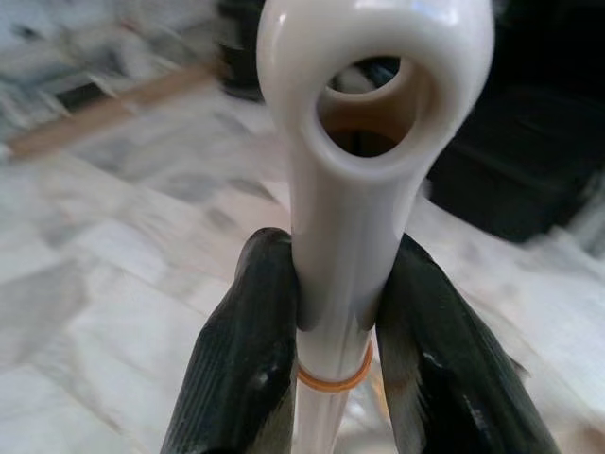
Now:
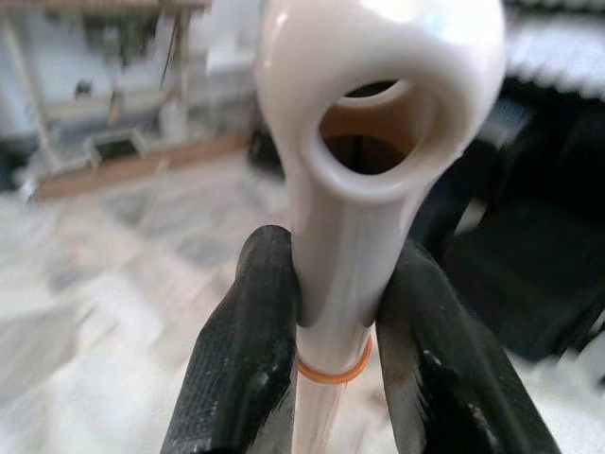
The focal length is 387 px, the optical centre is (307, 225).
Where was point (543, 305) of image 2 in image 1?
[536, 186]
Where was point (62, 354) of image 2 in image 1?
[75, 303]
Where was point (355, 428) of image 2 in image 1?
hidden
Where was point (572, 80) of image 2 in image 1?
out of view
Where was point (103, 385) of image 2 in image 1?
[120, 325]
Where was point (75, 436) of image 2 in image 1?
[104, 372]
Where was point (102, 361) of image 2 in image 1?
[114, 305]
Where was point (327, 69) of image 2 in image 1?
moved
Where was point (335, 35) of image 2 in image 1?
moved
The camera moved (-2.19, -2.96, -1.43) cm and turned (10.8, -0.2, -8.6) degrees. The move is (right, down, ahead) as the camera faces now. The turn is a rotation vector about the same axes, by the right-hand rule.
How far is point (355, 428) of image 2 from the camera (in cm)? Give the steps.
In image 1: hidden, so can't triangulate
Depth by eye ≈ 87.9 cm
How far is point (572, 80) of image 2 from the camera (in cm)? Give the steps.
In image 1: out of view, so can't triangulate
Depth by eye ≈ 113.3 cm
